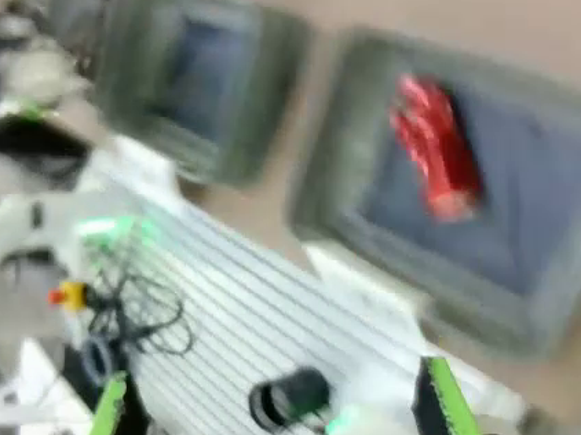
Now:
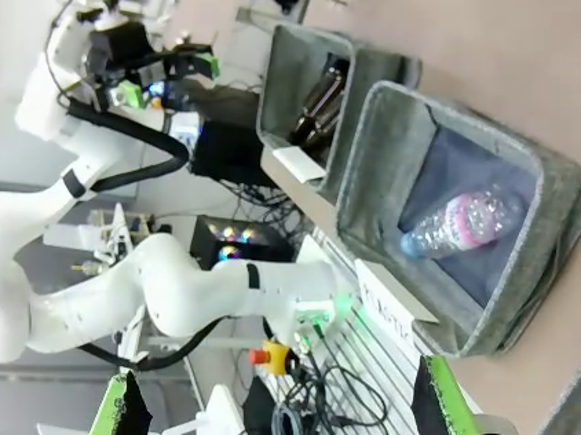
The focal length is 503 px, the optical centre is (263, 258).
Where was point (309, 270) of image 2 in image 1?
[87, 196]
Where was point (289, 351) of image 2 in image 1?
[85, 285]
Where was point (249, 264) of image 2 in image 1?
[35, 194]
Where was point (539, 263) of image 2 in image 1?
[264, 83]
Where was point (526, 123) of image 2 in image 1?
out of view
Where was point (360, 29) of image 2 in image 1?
out of view
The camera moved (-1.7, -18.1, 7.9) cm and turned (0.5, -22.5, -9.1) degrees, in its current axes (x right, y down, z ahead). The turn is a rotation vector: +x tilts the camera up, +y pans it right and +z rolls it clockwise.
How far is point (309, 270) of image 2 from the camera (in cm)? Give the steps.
In image 1: (87, 196)
Lens distortion: too large to triangulate
Estimated depth: about 104.4 cm
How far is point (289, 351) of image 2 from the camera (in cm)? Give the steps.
In image 1: (85, 285)
Lens distortion: too large to triangulate
Estimated depth: about 115.9 cm
